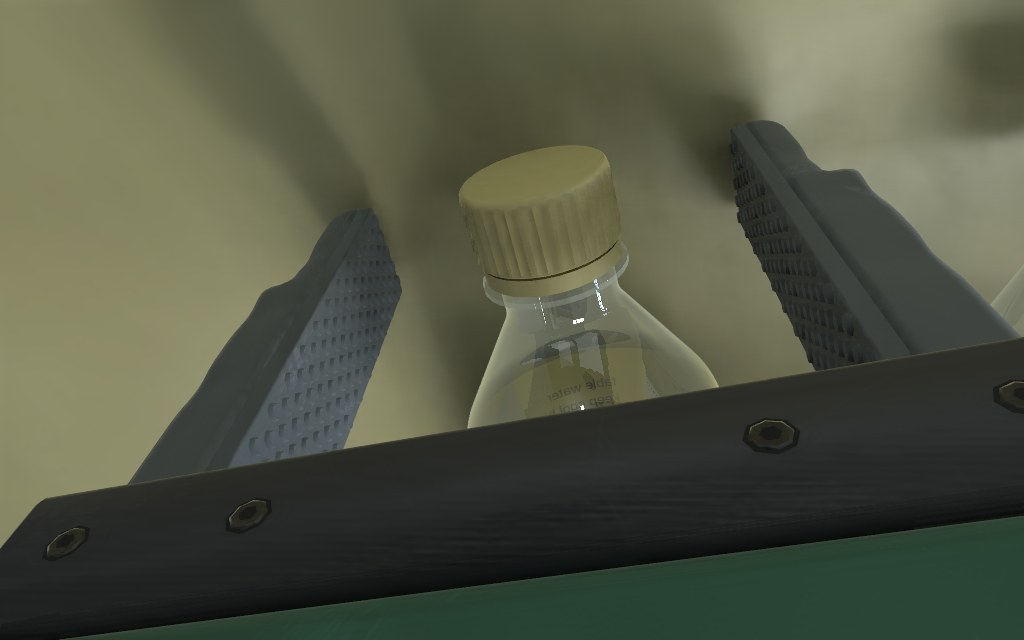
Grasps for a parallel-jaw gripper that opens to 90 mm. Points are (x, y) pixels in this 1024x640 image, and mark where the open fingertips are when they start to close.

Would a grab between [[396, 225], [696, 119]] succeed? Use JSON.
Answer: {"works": true}

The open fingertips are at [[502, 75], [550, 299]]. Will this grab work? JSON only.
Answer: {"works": true}

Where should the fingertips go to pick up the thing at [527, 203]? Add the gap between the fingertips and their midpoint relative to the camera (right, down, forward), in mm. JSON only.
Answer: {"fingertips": [[405, 137], [663, 253]], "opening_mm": 64, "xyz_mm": [6, -28, 172]}

